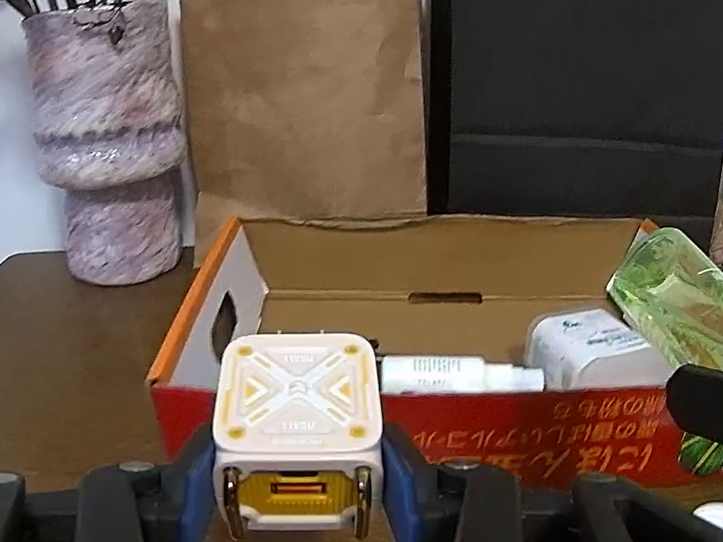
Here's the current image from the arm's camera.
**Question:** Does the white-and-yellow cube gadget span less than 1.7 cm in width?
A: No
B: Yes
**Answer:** A: No

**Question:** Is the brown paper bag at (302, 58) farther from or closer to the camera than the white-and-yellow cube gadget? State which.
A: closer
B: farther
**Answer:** B: farther

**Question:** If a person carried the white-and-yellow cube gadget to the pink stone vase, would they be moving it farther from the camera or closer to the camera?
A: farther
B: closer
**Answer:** A: farther

